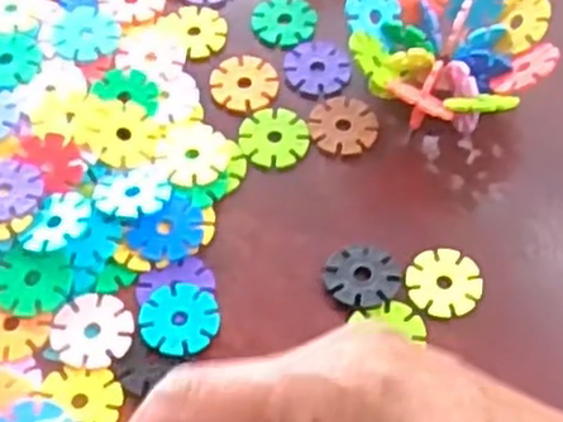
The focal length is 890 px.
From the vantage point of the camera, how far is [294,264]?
1.241ft

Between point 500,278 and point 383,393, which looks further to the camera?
point 500,278

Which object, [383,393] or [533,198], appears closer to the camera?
[383,393]

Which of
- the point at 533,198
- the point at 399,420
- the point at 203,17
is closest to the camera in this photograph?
the point at 399,420

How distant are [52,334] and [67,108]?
0.11 metres

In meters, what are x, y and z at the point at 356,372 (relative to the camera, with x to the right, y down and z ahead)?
(0.016, 0.034, 0.189)

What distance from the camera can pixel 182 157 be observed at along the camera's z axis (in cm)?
39.6

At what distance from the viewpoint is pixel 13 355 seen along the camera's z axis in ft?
1.16

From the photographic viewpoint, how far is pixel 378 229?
38.6 centimetres

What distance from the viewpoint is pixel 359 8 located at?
405 millimetres

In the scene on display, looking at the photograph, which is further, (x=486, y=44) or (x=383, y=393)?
(x=486, y=44)

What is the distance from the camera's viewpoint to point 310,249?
1.253ft

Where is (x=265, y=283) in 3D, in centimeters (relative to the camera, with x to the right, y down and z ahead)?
(-0.7, 3.0, 37.3)

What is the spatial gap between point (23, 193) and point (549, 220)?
226mm

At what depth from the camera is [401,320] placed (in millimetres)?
361

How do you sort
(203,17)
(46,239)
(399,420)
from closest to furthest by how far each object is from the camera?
(399,420) < (46,239) < (203,17)

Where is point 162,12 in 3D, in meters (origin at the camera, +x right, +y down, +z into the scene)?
(-0.057, -0.096, 0.443)

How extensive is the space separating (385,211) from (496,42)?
0.10 metres

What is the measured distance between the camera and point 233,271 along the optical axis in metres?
0.38

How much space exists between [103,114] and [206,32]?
0.07 metres

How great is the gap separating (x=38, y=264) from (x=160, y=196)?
2.26 inches

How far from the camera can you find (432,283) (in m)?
0.37

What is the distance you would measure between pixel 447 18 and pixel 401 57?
0.03 m
